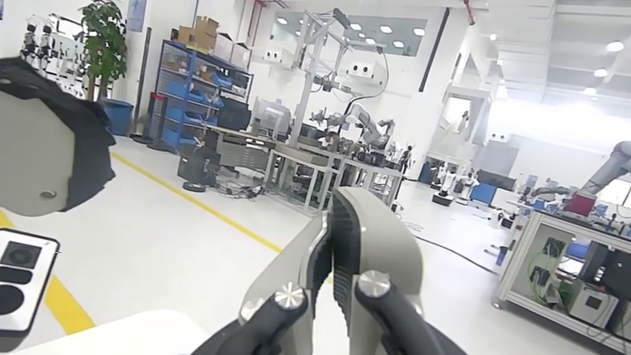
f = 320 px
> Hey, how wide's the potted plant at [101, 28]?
0.57 m
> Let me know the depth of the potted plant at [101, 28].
4.53 m
